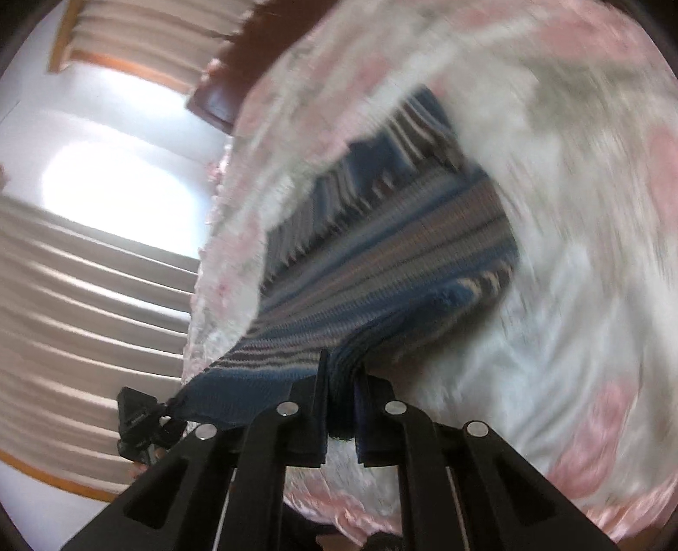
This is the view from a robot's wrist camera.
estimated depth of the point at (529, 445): 13.1 centimetres
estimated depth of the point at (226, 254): 91.4 centimetres
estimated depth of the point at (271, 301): 51.3 centimetres
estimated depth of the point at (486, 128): 23.6 centimetres
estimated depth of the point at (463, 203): 24.4 centimetres
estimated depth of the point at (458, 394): 19.7 centimetres
